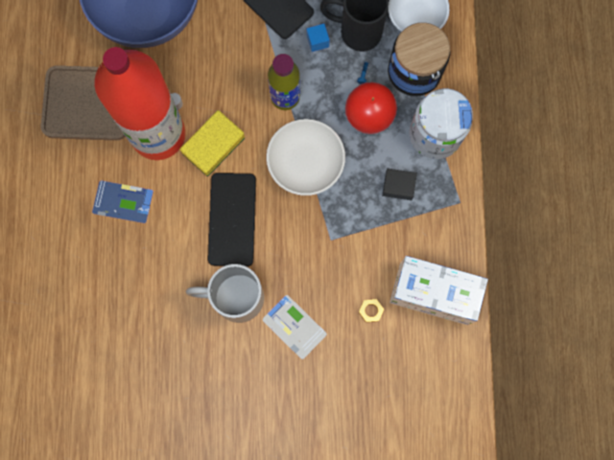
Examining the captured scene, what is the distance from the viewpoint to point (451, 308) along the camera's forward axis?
1229 mm

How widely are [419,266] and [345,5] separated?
15.89 inches

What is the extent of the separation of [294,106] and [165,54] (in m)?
0.226

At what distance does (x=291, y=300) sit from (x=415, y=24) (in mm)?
454

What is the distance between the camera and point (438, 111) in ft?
4.109

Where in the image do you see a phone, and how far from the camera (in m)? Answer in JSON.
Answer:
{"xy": [231, 219], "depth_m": 1.323}

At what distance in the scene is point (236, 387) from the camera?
128.4 centimetres

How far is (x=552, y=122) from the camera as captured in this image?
7.470ft

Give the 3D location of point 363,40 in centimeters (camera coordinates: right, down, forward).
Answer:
(8.7, -29.4, 133.6)

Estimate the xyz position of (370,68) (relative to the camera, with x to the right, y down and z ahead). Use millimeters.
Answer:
(102, -258, 1374)

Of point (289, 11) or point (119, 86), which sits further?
point (289, 11)

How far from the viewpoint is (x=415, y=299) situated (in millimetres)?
1231

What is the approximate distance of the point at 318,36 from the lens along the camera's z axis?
1352mm

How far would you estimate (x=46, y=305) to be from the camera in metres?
1.306

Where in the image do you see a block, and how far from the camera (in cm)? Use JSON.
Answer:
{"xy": [318, 37], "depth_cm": 135.2}

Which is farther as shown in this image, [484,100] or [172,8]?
[484,100]

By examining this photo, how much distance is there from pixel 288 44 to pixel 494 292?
1.062 m

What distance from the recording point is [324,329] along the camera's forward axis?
4.267 ft

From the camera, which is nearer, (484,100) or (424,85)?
(424,85)
